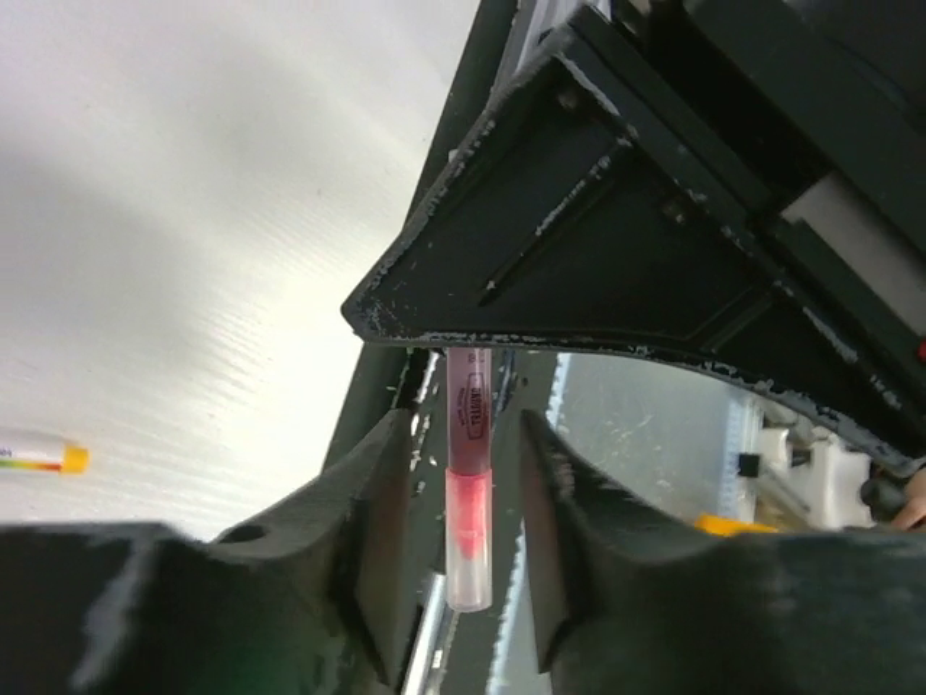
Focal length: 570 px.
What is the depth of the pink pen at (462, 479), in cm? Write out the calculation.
True span ≈ 1.2 cm
Endpoints: (446, 479), (491, 479)
Span in pixels = 491 − 446 = 45 px
Distance from the camera = focal length × true span ÷ span in pixels = 570 × 1.2 ÷ 45 = 15.2 cm
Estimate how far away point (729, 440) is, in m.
0.656
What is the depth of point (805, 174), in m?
0.090
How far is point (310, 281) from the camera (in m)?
0.265
